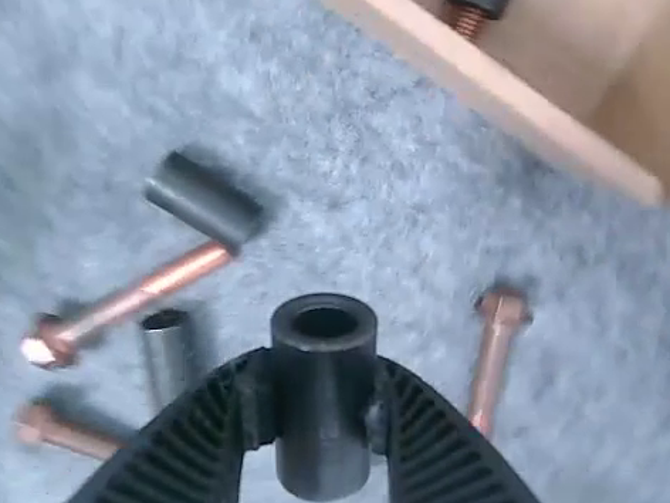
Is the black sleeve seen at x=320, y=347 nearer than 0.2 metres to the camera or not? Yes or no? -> Yes
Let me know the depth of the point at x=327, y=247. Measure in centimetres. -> Estimated at 22 centimetres.
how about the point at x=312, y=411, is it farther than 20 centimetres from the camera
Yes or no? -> No
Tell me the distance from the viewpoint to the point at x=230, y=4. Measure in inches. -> Somewhere near 8 inches.
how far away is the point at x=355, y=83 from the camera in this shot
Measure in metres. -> Roughly 0.21 metres.
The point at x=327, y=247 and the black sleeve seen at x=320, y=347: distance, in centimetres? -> About 11 centimetres apart.
